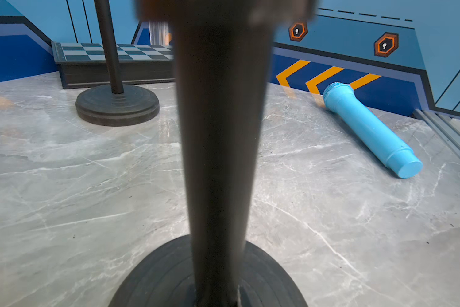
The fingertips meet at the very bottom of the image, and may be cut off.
Operator: How far forward until the jaws are level with the dark pole at (108, 41)? Roughly is fine. Don't use digits.
Robot: Twenty-four centimetres
Operator: Does the dark pole at (108, 41) lie on the left-hand or right-hand side of the gripper?
Robot: Left
Operator: In the gripper's own coordinates, how far up or down is the dark pole at (108, 41) from its approach axis? Roughly is fine. Don't use digits.
Robot: Up eleven centimetres
